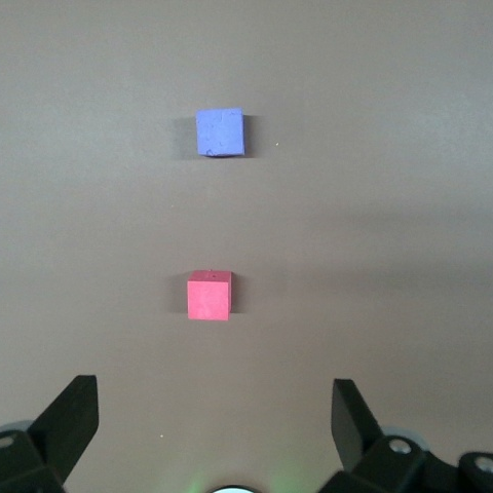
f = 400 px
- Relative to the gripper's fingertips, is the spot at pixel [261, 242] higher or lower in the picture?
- higher
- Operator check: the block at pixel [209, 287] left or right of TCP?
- left
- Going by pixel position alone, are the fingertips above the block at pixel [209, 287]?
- no
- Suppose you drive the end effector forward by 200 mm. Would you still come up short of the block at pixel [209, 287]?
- yes
